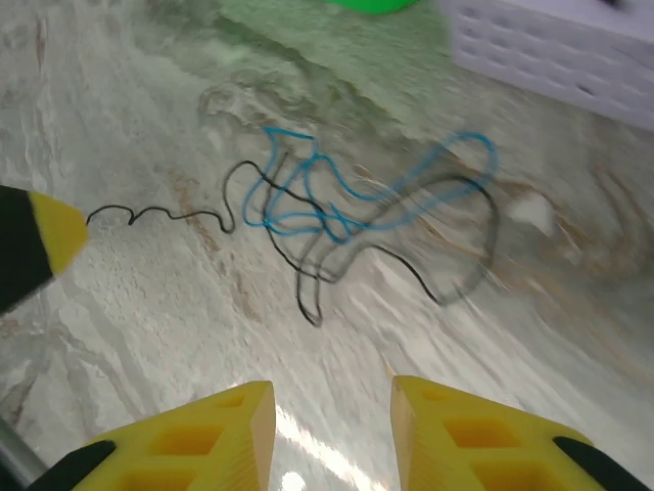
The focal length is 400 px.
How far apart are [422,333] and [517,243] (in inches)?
2.65

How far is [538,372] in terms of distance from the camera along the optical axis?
0.19 metres

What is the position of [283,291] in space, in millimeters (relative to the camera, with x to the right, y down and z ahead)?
(-27, 27, 238)

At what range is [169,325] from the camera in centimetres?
25.8

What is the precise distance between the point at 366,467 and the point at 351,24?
26.1 centimetres

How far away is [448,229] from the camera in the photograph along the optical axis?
0.21 m

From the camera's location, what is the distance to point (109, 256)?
28.1cm

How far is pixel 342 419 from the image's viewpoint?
217 millimetres

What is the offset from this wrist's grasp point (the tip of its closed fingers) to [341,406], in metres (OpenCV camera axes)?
(0.006, 0.052, 0.125)

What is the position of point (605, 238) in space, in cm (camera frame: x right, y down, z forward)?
(13.5, -0.3, 19.2)

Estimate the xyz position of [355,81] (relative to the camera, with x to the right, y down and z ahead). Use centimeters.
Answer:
(1.6, -10.1, 24.4)

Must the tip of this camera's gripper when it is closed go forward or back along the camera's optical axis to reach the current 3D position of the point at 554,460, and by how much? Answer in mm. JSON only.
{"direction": "back", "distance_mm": 36}

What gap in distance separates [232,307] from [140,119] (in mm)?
160

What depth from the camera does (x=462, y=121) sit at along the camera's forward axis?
0.726 feet

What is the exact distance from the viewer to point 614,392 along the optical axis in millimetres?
182

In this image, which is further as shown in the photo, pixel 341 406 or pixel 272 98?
pixel 272 98

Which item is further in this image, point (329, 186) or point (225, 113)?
point (225, 113)

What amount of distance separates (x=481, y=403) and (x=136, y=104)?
310mm

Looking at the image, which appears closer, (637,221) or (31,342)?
(637,221)

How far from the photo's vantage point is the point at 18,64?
1.122ft

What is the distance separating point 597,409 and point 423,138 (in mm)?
160

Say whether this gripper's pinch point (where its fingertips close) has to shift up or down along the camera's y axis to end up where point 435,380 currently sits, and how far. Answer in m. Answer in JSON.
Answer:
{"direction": "down", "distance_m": 0.034}

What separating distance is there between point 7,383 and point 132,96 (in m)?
0.23

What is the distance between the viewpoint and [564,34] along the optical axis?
14.6cm

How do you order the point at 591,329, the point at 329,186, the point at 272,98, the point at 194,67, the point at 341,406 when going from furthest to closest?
1. the point at 194,67
2. the point at 272,98
3. the point at 329,186
4. the point at 341,406
5. the point at 591,329

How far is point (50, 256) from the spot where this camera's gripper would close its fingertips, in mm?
132

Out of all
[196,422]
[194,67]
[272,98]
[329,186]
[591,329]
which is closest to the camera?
[196,422]
